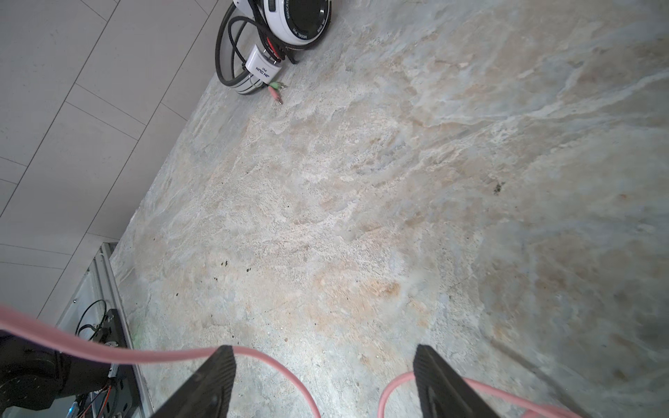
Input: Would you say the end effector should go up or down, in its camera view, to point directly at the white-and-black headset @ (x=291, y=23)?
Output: Shift up.
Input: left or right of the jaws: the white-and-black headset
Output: Going by the photo, left.
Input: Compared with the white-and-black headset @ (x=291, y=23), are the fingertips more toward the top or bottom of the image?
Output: The fingertips are nearer the bottom of the image than the white-and-black headset @ (x=291, y=23).
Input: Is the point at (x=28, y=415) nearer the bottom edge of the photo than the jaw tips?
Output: Yes.
